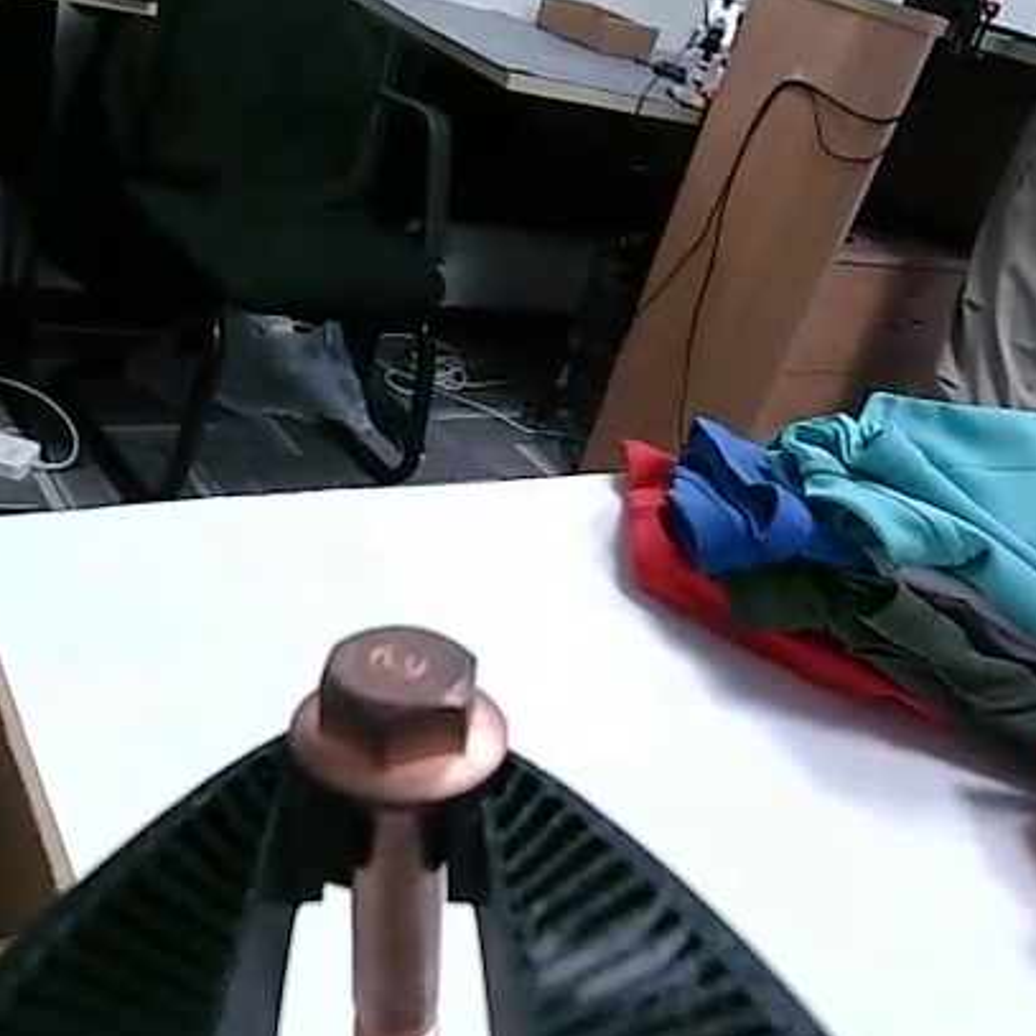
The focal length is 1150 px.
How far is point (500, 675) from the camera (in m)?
0.420
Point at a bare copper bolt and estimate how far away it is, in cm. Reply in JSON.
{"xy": [398, 729], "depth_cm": 11.8}
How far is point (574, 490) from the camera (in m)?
0.565
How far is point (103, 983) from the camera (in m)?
0.090
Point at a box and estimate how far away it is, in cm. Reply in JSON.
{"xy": [579, 21], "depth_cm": 266.2}
